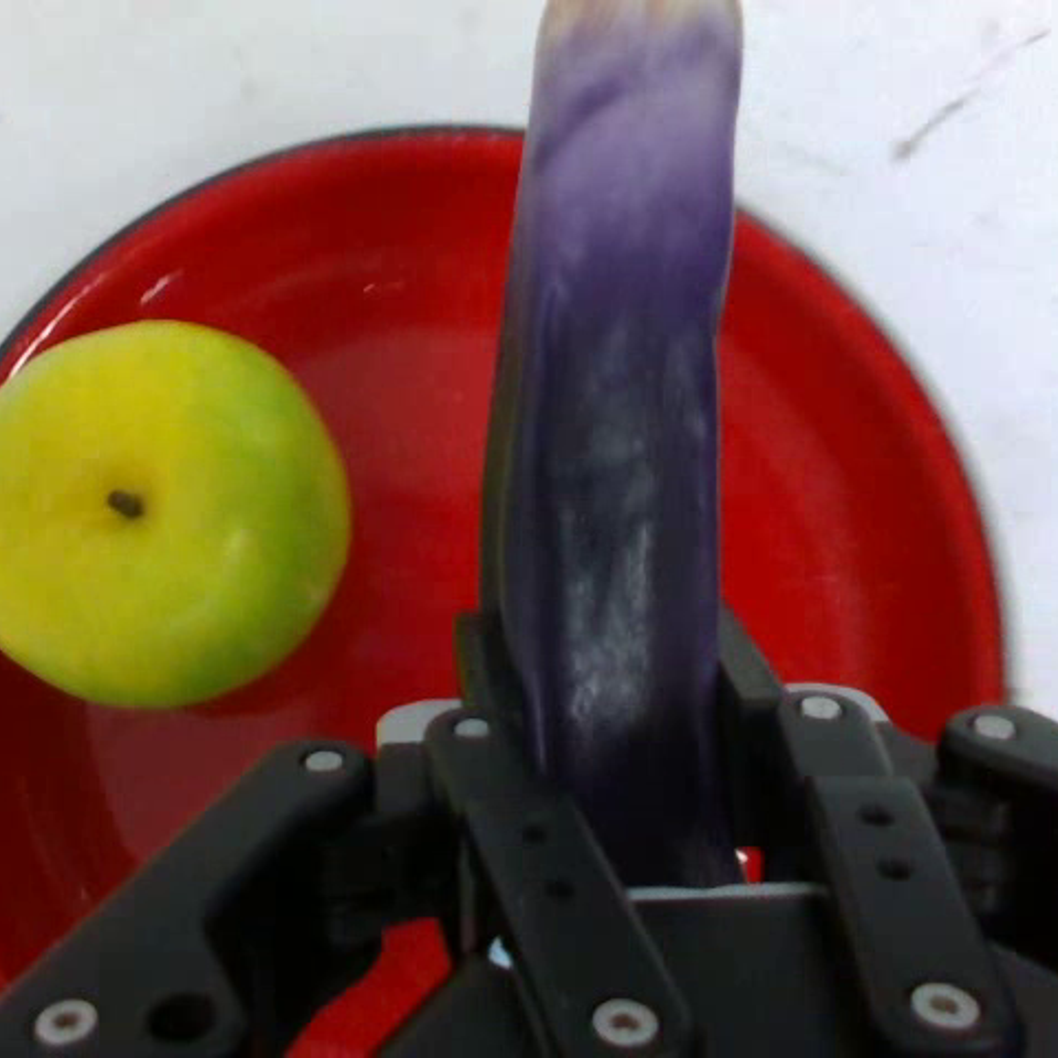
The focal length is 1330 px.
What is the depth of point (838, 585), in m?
0.304
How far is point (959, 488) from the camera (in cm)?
29.1
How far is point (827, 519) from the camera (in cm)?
30.5
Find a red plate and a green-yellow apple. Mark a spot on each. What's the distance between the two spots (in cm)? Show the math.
Red plate: pixel (349, 254), depth ≈ 31.2 cm
Green-yellow apple: pixel (153, 512), depth ≈ 25.2 cm
Gap in the image plane ≈ 7.1 cm
Depth gap = 31.2 − 25.2 = 6.0 cm
Distance = √(gap in the image plane² + depth gap²) = √(7.1² + 6.0²) = 9.3 cm
